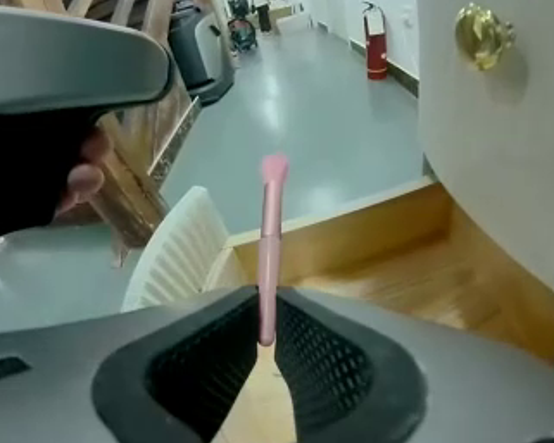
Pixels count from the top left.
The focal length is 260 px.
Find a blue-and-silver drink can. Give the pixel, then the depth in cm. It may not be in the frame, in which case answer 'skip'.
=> skip
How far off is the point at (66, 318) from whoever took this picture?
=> Around 78.7 cm.
